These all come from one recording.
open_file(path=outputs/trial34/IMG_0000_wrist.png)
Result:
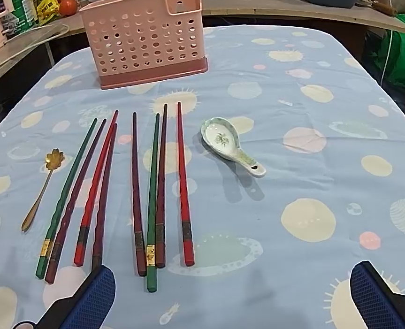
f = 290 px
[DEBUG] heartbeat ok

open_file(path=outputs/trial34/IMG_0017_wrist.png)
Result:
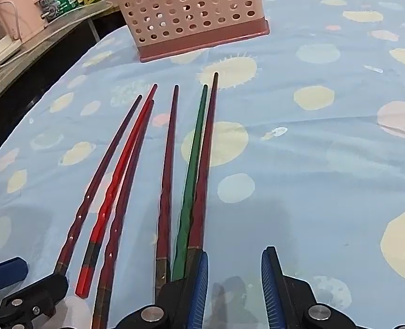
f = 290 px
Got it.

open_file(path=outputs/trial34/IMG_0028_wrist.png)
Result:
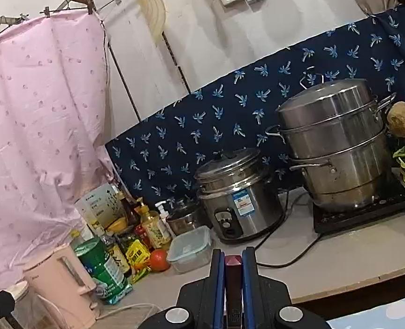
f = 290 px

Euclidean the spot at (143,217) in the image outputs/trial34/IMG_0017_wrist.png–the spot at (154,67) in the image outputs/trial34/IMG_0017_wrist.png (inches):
9.4
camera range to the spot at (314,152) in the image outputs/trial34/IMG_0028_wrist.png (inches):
27.0
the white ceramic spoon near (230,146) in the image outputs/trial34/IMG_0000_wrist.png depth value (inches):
12.2
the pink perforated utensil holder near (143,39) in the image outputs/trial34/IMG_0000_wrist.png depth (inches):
16.4
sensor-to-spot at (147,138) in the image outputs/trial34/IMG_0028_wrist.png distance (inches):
49.4
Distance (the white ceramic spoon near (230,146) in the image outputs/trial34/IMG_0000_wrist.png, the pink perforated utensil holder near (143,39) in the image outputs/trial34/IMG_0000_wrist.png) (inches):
9.4
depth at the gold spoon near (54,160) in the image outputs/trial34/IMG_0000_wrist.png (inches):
13.3
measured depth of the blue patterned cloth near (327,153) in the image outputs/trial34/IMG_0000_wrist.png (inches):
11.4
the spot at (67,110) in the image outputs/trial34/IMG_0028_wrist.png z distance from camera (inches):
43.7
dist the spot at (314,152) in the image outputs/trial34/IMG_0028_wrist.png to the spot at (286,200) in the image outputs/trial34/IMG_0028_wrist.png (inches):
16.6
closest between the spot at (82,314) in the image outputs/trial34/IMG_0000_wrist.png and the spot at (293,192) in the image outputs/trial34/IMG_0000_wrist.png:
spot at (82,314) in the image outputs/trial34/IMG_0000_wrist.png
